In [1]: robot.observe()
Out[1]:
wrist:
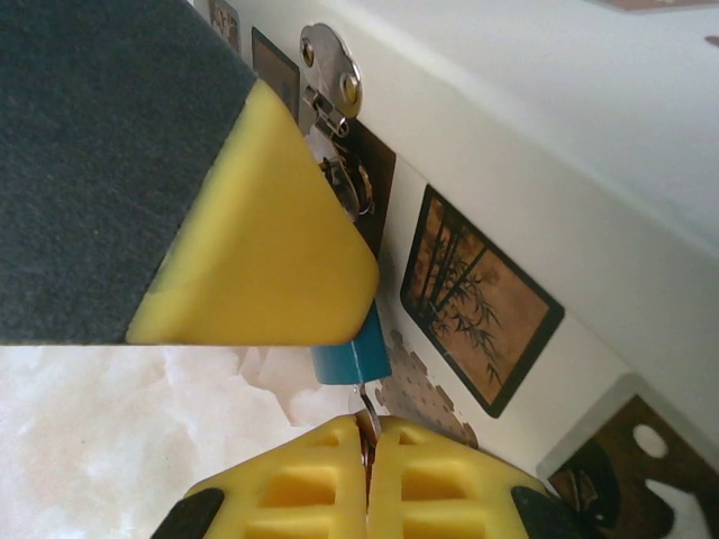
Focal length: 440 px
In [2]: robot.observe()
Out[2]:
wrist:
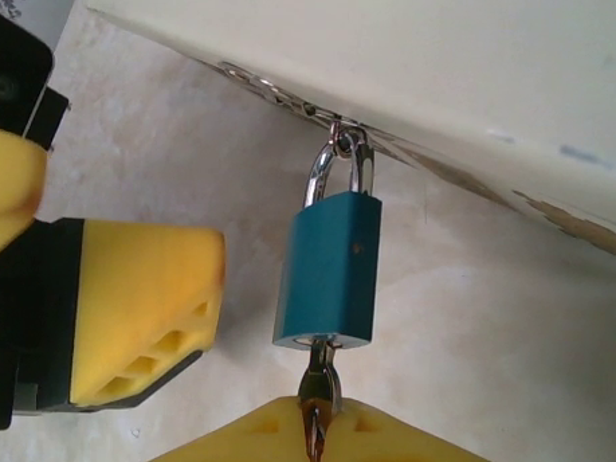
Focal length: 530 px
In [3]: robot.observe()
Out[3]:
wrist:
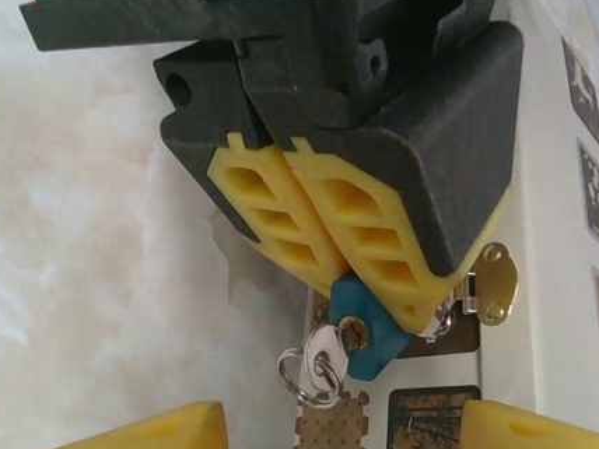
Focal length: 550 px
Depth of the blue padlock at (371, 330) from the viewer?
123 mm.
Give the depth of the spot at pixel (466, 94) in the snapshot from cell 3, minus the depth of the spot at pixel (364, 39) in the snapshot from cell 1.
27 mm.
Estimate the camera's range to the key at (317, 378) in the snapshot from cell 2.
88 mm.
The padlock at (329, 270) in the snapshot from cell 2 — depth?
86 mm.
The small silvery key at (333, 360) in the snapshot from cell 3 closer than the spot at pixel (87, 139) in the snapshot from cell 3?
Yep.
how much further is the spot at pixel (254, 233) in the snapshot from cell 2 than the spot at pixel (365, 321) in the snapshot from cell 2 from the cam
121 mm.
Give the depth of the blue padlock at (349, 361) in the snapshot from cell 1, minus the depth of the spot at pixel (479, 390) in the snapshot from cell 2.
-41 mm.
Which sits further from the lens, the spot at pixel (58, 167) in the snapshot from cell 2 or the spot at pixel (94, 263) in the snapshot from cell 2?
The spot at pixel (58, 167) in the snapshot from cell 2.
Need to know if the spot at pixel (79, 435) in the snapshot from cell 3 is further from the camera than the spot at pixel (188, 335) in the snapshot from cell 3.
Nope.
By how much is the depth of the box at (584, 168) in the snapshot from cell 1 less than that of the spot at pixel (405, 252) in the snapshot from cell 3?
59 mm.
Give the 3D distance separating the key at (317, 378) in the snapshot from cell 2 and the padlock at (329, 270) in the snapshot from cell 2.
18 mm.
